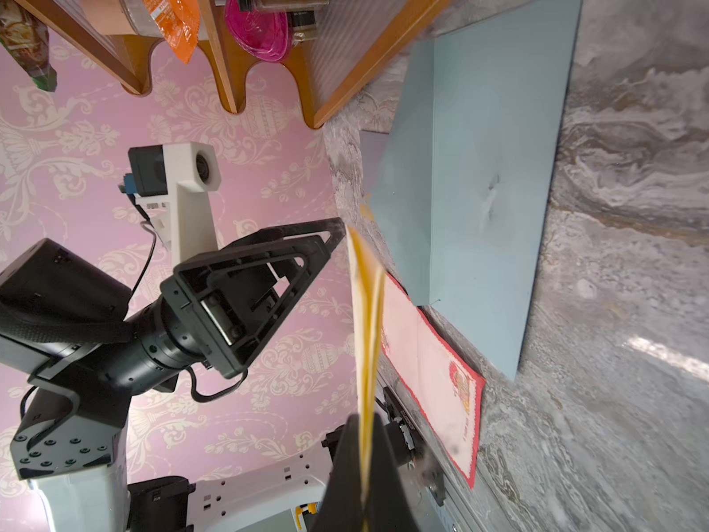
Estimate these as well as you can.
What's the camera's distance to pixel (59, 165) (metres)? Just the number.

0.555

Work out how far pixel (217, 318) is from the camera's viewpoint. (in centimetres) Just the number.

17.9

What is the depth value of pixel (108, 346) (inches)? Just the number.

9.1

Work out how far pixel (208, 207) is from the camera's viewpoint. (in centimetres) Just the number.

22.8

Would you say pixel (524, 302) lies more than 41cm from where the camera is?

Nope

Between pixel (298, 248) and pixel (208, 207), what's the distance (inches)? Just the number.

3.8

